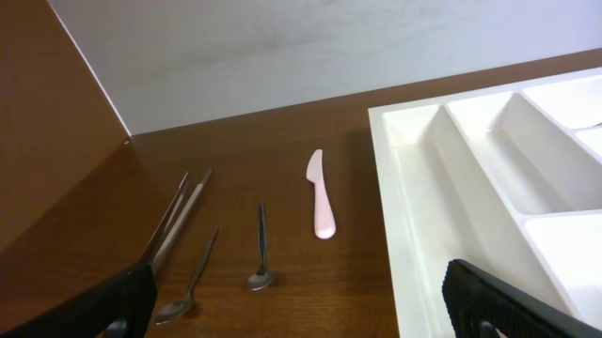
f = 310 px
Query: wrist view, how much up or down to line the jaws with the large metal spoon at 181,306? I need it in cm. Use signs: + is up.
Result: -16.7
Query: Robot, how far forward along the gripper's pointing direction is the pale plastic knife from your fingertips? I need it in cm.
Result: 18.7
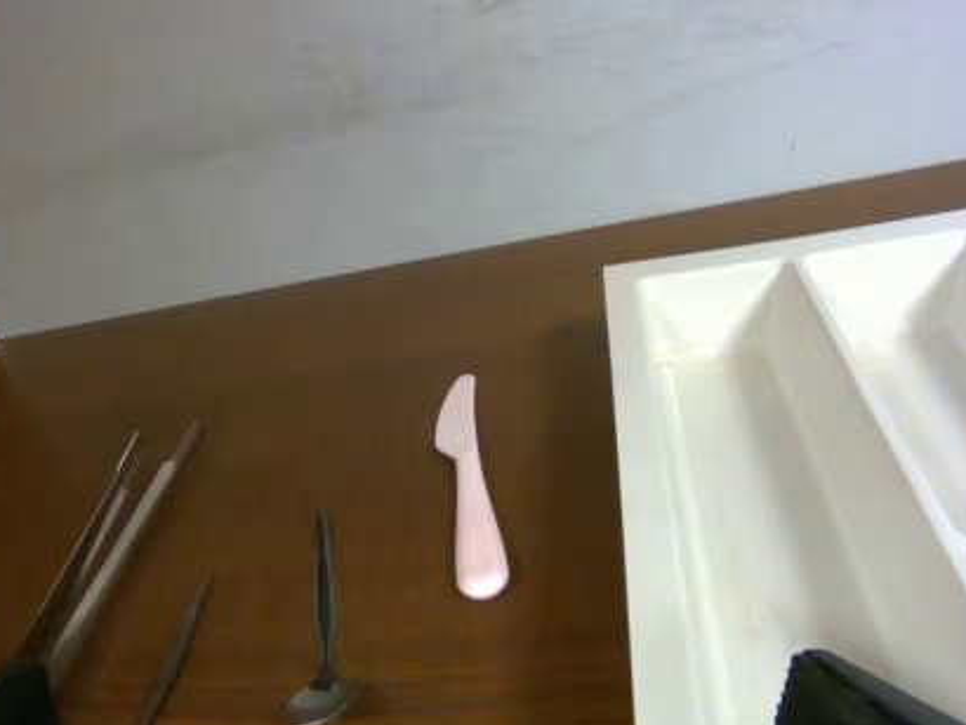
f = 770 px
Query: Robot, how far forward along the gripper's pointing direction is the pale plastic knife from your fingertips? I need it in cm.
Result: 18.9
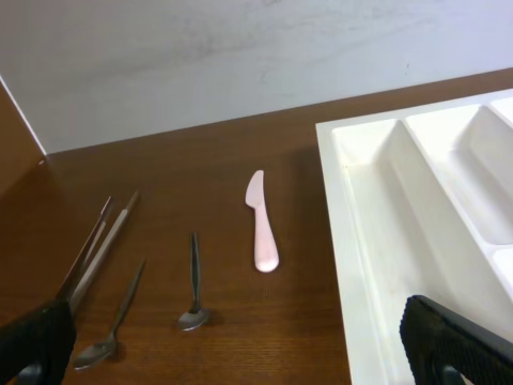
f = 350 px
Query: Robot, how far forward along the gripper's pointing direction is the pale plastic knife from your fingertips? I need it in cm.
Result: 18.9
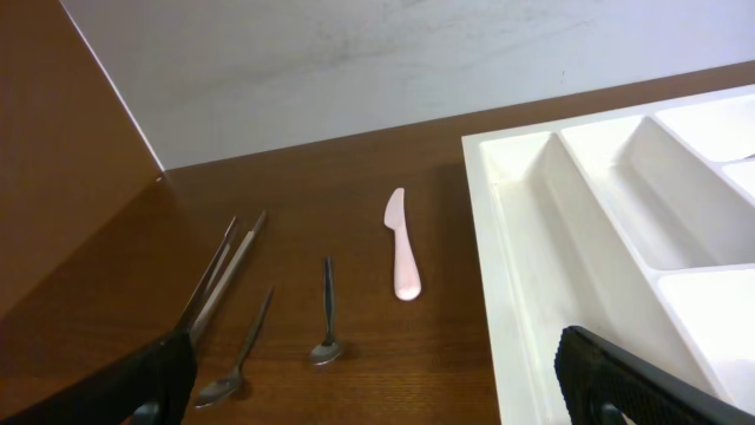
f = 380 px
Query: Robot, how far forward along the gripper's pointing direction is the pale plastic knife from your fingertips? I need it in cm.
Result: 18.7
